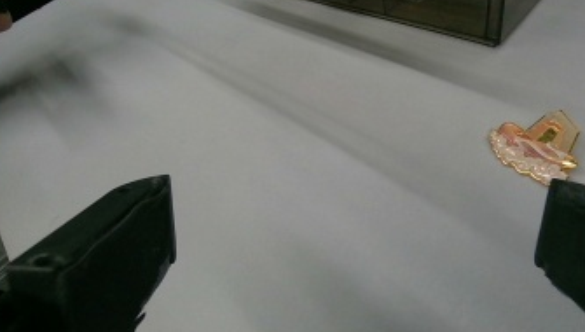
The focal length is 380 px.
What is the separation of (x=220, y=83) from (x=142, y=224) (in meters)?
0.219

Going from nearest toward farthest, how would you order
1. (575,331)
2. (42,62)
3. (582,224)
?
1. (582,224)
2. (575,331)
3. (42,62)

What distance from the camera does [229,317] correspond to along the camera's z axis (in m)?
0.167

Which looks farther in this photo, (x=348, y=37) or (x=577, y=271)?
(x=348, y=37)

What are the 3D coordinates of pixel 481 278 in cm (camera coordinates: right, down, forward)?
(7.2, 4.3, 14.2)

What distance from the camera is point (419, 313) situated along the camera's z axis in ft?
0.466

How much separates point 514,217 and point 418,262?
0.143ft

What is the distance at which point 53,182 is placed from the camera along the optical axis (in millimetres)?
266

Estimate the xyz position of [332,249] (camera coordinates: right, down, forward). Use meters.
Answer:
(0.018, 0.037, 0.170)

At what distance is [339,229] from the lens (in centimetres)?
17.4

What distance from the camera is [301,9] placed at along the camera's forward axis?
0.302 m

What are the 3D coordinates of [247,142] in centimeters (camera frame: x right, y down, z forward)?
(-2.7, -1.4, 23.0)

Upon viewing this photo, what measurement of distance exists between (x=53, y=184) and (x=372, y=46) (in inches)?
9.18

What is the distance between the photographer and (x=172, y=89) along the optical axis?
0.290 metres

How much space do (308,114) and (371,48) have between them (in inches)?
2.58

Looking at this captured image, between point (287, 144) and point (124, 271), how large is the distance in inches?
6.19

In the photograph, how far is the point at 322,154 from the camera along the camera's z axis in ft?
0.672

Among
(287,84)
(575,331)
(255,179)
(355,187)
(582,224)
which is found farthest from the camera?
(287,84)

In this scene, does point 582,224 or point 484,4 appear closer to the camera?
point 582,224

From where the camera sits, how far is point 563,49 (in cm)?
19.3

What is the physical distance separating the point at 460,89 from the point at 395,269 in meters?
0.107

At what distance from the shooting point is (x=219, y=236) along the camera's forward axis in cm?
19.5
